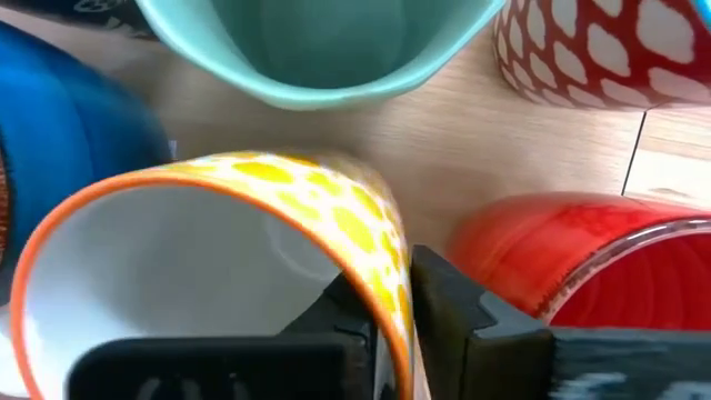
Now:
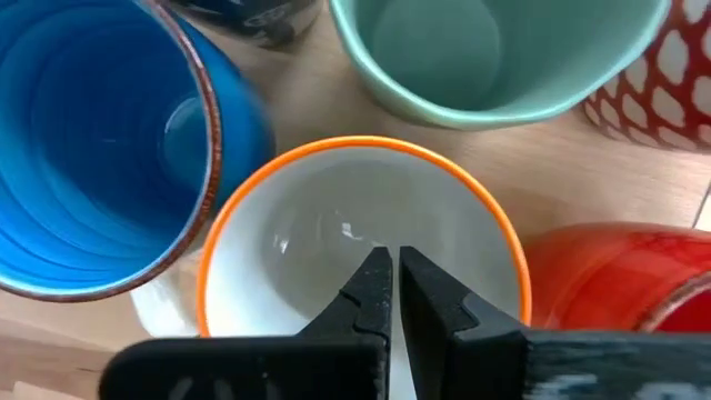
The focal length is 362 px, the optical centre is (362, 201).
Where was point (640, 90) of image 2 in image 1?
[542, 46]
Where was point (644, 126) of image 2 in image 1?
[554, 85]
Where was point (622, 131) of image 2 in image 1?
[538, 93]
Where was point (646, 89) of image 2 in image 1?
[547, 45]
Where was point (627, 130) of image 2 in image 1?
[541, 92]
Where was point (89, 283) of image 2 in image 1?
out of view
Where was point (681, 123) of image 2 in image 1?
[584, 80]
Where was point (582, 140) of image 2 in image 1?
[504, 107]
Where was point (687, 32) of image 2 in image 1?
out of view
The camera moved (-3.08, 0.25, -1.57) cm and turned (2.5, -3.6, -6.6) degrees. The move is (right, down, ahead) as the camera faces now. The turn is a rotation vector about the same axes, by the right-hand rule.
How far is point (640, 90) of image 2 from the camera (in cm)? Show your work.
In image 1: (542, 46)
Lens distortion: small
Corrected for the turn = (542, 46) rotated by (-2.5, 3.6, 6.6) degrees = (584, 82)
Disparity in x = 584 - 640 = -56 px
Pixels from centre = 584 - 362 = 222 px
Depth = (focal length * move right - pixels from centre * move ahead) / disparity = (362 * (-3.08) - 222 * (-1.57)) / (-56) = (-1114.96 - (-348.54)) / (-56) = -766.42 / (-56) = 13.7 cm
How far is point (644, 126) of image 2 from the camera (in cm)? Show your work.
In image 1: (554, 85)
Lens distortion: small
Corrected for the turn = (554, 85) rotated by (-2.5, 3.6, 6.6) degrees = (593, 123)
Disparity in x = 593 - 644 = -51 px
Pixels from centre = 593 - 362 = 231 px
Depth = (focal length * move right - pixels from centre * move ahead) / disparity = (362 * (-3.08) - 231 * (-1.57)) / (-51) = (-1114.96 - (-362.67)) / (-51) = -752.29 / (-51) = 14.8 cm
